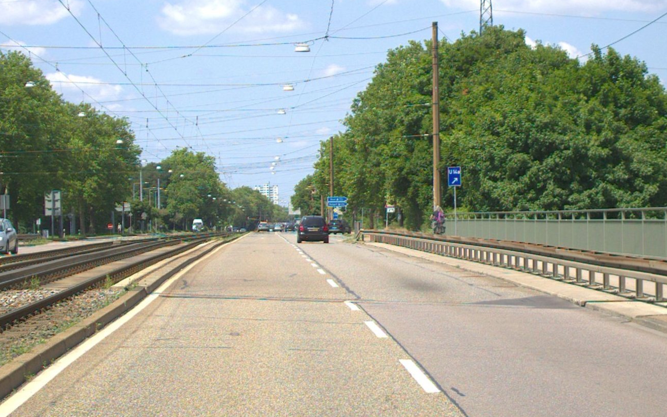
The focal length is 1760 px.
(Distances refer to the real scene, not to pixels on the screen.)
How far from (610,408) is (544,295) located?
55.9 feet

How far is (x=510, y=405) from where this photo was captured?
1398 cm

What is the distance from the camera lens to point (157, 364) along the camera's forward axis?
671 inches

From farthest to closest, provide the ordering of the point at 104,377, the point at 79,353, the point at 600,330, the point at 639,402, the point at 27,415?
the point at 600,330
the point at 79,353
the point at 104,377
the point at 639,402
the point at 27,415

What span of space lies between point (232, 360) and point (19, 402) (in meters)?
4.10

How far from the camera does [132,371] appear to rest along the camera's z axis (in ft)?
54.0

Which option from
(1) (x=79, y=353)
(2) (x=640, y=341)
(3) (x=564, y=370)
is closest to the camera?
(3) (x=564, y=370)

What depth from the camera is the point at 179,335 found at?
21164 mm

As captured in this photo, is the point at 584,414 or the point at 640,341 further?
the point at 640,341

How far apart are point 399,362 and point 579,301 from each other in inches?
466

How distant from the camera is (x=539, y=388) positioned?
15442mm

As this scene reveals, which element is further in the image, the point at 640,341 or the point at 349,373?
the point at 640,341

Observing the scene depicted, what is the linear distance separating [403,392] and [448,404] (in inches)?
27.5

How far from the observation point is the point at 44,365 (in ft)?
51.6

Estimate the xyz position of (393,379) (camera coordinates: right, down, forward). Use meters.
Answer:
(0.55, 1.53, 15.83)

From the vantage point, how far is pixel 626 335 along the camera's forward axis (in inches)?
850

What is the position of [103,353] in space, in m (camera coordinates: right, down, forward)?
(-2.43, 1.53, 18.52)

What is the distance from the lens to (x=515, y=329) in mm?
22701

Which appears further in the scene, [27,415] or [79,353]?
[79,353]

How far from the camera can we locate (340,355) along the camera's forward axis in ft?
60.2

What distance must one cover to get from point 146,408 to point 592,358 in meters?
6.45

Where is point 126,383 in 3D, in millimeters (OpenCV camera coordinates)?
(-1804, 1521, 15310)

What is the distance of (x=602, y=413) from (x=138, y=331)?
31.6 ft
